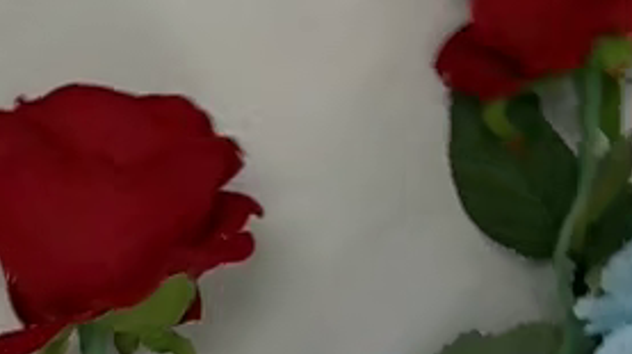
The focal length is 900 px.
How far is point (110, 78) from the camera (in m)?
0.288
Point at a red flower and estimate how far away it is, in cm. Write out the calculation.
Pixel: (74, 204)
Edges: (1, 110), (112, 307)
Size in pixels = sqrt((112 - 1)^2 + (307 - 110)^2) = 226 px
Real size ≈ 5.8 cm
Depth = focal length * real size / size in pixels = 900 * 5.8 / 226 = 23.1 cm
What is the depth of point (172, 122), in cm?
23.6
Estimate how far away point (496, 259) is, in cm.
32.4
